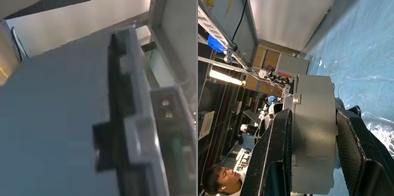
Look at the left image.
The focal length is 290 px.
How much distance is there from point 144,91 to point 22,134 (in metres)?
0.03

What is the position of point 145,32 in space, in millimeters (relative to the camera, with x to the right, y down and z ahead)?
(154, -213, 1018)

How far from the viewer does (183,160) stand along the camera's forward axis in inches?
2.69

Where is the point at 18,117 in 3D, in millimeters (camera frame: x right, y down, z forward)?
(-18, 5, 66)

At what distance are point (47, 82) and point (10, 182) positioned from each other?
0.084 feet

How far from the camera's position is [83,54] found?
0.246 feet

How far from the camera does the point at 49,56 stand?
81mm

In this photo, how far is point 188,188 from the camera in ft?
0.21

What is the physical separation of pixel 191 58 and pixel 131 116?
2.475 ft

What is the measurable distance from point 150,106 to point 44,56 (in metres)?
0.04

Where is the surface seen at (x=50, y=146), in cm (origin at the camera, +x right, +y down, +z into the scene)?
(-1.0, 1.0, 6.1)

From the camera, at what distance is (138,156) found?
0.198 ft

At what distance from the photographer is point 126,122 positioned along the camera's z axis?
6.3 centimetres

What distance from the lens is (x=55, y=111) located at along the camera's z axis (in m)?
0.07

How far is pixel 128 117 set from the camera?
63 millimetres

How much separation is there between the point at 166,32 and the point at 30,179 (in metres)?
0.91

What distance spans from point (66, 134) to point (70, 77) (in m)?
0.01

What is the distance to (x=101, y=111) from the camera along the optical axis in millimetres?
64
